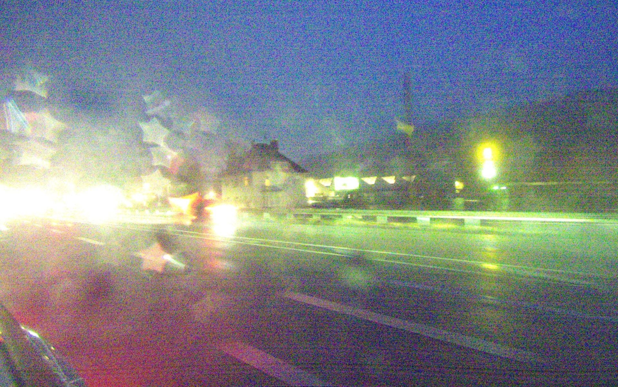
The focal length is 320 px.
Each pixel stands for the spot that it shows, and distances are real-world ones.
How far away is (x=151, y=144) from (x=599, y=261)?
32007mm

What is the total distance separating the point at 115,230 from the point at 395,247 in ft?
46.7

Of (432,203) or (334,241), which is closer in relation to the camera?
(334,241)

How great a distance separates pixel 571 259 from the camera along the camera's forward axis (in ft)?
22.9

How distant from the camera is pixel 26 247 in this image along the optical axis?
10554 millimetres

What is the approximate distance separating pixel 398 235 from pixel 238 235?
6153 mm

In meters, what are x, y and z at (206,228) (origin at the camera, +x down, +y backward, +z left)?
(1.78, -16.26, 4.97)

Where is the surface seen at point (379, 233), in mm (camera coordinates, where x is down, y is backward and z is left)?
(1587, -12645, -2965)

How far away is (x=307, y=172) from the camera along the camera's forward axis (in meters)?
67.0

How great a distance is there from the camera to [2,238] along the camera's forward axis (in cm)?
1366

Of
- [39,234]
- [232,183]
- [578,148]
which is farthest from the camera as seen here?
[232,183]

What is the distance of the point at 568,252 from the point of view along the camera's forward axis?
312 inches

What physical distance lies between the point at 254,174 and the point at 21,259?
50430 millimetres

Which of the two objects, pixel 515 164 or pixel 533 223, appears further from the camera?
pixel 515 164

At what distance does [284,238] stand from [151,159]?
24064 millimetres

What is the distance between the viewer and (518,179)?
1580 inches

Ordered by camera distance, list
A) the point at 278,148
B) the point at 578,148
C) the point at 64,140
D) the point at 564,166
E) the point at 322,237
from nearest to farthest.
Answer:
the point at 64,140, the point at 322,237, the point at 564,166, the point at 578,148, the point at 278,148

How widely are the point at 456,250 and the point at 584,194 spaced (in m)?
39.1

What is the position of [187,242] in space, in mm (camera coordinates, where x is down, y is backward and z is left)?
(1699, -11234, 4082)

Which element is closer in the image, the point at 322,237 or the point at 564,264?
the point at 564,264

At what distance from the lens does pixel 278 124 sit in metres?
2.34

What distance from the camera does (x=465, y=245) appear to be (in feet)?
30.3

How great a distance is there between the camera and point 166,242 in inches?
452
